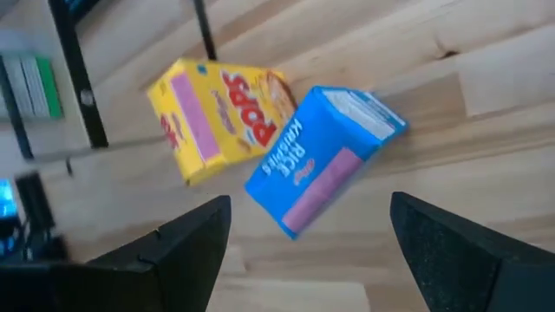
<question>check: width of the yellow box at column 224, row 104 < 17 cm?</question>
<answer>Yep</answer>
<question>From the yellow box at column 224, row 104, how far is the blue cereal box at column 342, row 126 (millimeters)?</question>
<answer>91 mm</answer>
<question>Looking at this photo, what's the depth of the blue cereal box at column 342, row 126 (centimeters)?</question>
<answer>12.7 cm</answer>
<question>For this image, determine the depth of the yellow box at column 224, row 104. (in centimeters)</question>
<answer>18.6 cm</answer>
